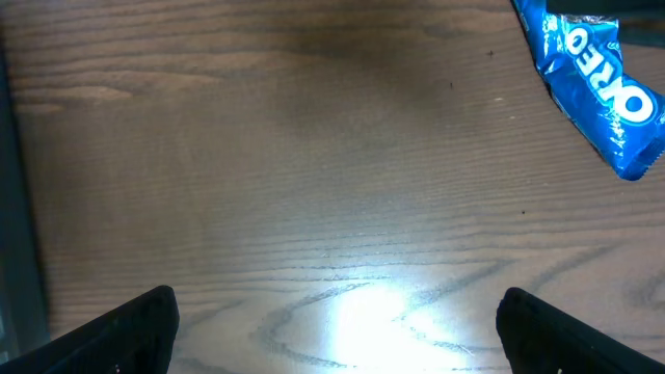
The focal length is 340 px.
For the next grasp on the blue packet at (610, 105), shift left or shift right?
Right.
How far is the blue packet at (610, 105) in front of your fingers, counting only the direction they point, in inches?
Approximately 6.8 in.
